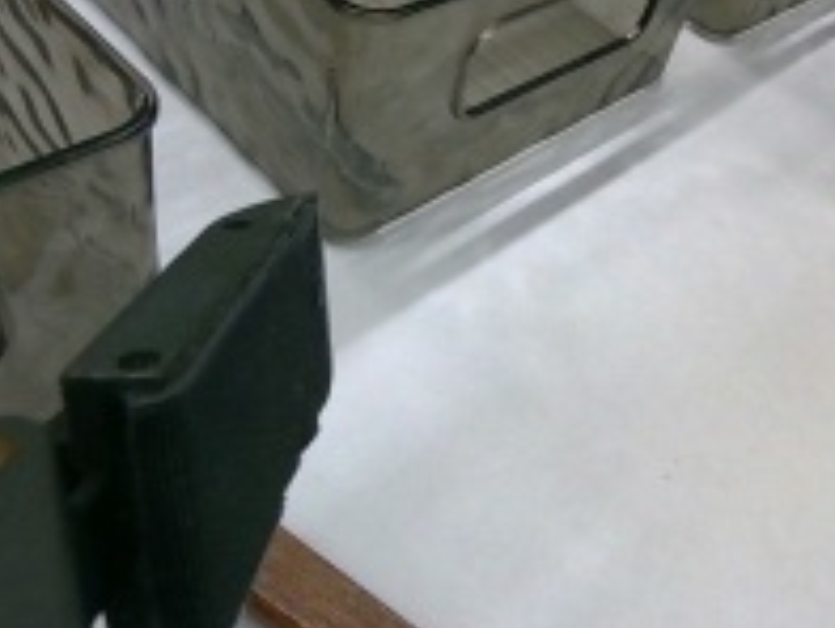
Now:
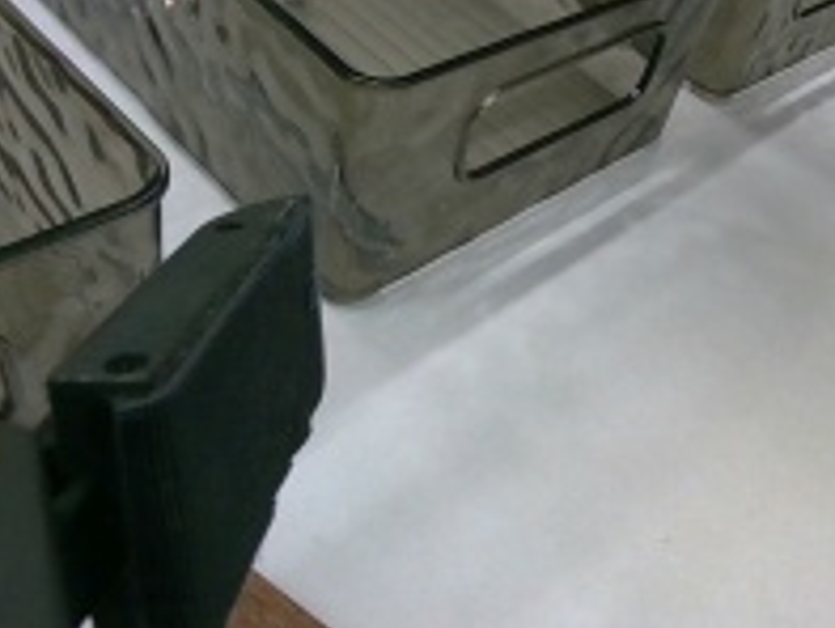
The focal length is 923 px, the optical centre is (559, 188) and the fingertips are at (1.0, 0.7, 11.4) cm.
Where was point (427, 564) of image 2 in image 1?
[428, 500]
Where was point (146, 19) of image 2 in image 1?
out of view
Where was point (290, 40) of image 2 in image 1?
out of view
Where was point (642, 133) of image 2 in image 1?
[642, 73]
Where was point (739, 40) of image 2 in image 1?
out of view
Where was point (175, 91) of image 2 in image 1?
[167, 29]
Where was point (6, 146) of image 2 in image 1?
out of view
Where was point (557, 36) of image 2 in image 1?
out of view
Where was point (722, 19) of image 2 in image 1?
out of view
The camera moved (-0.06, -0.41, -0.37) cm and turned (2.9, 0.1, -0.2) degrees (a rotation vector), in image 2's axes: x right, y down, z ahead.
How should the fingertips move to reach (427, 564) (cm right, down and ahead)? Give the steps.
In image 1: (428, 500)
Lens distortion: small, but the parallax is too slight for a reliable depth
Estimated depth ~ 20.4 cm
Right of the camera = (x - centre x) * depth / focal length = (427 - 559) * 20.4 / 923 = -2.9 cm
Down from the camera = (y - centre y) * depth / focal length = (564 - 188) * 20.4 / 923 = 8.3 cm
From the fingertips = (right, down, depth) - fingertips = (-2.9, 8.3, 20.4) - (1.0, 0.7, 11.4) = (-3.9, 7.6, 9.0) cm
Is that point where the fingertips would close? no
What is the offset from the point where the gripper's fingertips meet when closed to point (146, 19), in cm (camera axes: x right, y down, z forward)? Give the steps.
In image 1: out of view, so can't triangulate
Estimated depth ~ 26.3 cm
Right of the camera = (x - centre x) * depth / focal length = (146 - 559) * 26.3 / 923 = -11.8 cm
Down from the camera = (y - centre y) * depth / focal length = (19 - 188) * 26.3 / 923 = -4.8 cm
From the fingertips = (right, down, depth) - fingertips = (-11.8, -4.8, 26.3) - (1.0, 0.7, 11.4) = (-12.8, -5.5, 14.9) cm
Is that point where the fingertips would close? no
